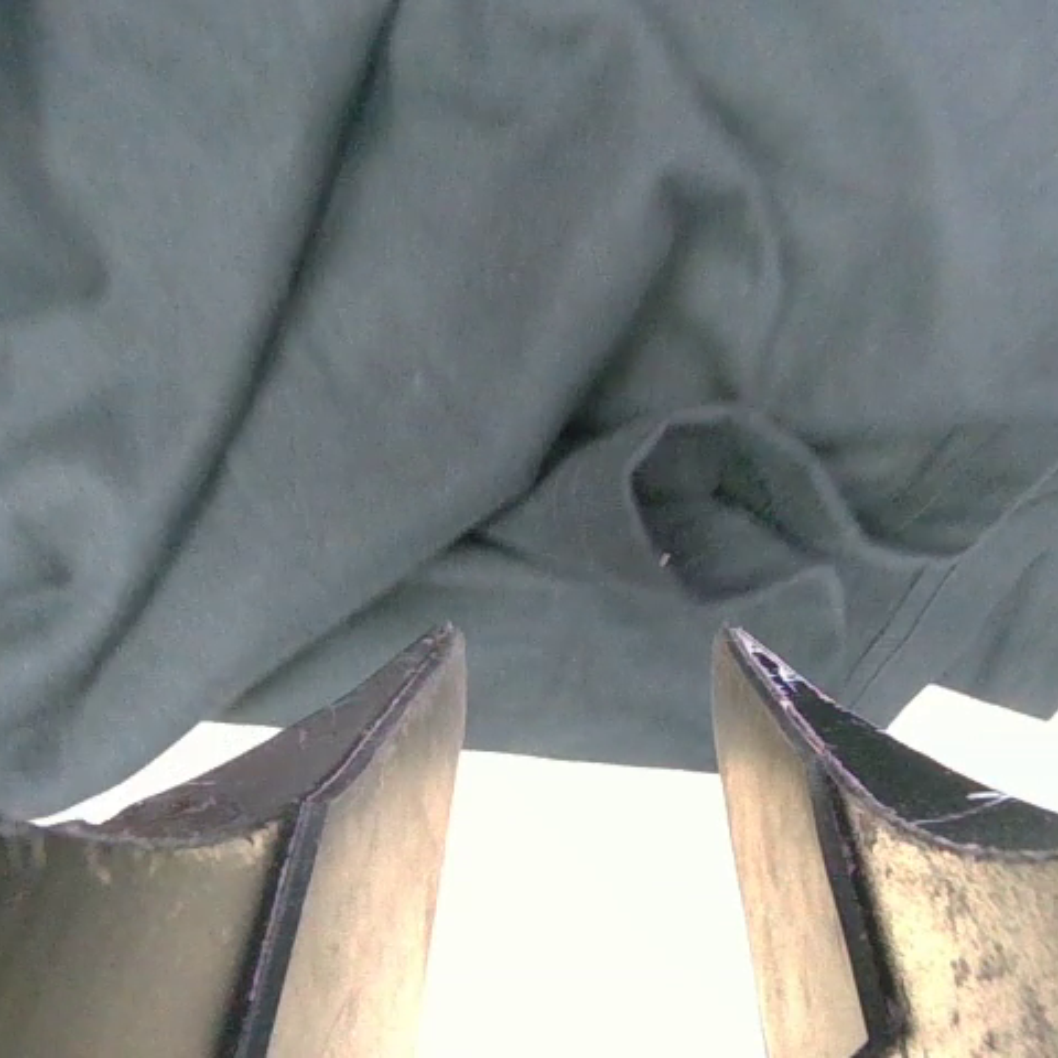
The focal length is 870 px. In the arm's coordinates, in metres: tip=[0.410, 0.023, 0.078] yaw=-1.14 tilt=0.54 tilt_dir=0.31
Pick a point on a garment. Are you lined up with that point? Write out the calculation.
Garment: pixel (589, 331)
Spot straight below the gripper: (572, 548)
Gap right in the picture ≈ 0.004 m
Gap up in the picture ≈ 0.048 m
Picture right, in the arm's axes = (cos(yaw), sin(yaw)) = (cos(-1.14), sin(-1.14)) = (0.418, -0.909)
Picture up, in the arm's axes = (-sin(yaw), cos(yaw)) = (0.909, 0.418)
Move = gap right × picture right + gap up × picture up = 0.004 × (0.418, -0.909) + 0.048 × (0.909, 0.418) = (0.045, 0.016) m
New position = tip + move = (0.410, 0.023) + (0.045, 0.016) = (0.455, 0.039) m
Distance to move = √(0.045² + 0.016²) = 0.048 m
Lined up (within 0.02 m)? 0.048 ≥ 0.02, so no
